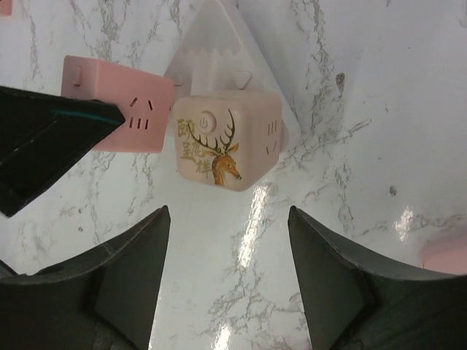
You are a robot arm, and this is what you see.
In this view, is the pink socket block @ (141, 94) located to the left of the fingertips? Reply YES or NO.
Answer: YES
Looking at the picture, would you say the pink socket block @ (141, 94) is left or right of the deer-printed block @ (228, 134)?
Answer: left
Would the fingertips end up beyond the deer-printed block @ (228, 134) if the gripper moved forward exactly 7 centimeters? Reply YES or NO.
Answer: YES
